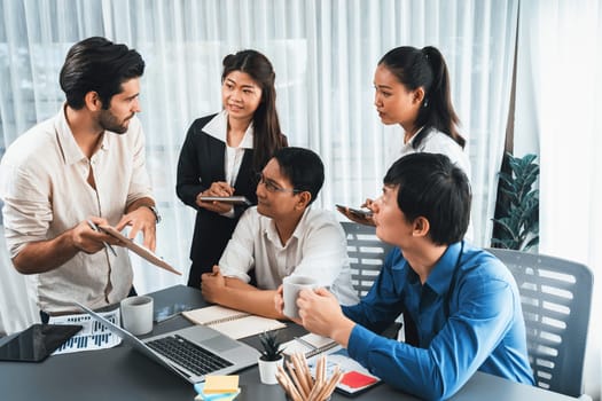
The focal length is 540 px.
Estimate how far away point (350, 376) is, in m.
1.25
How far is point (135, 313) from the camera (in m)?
1.52
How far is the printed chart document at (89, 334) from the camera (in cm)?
150.9
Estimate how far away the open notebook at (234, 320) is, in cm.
161.0
